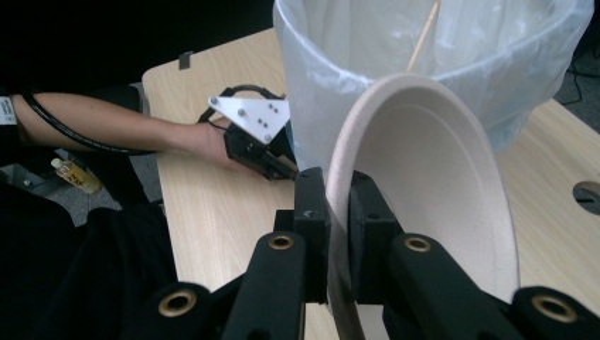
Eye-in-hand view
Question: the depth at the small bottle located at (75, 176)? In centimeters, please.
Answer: 113.0 cm.

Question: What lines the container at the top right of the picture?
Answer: A translucent plastic bag

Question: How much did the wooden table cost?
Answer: The photo doesn't show what the table cost, so I can't tell.

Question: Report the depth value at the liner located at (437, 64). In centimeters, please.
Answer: I'd estimate 33.8 cm.

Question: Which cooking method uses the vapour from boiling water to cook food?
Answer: Steaming

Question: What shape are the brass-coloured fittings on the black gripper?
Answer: Round rings

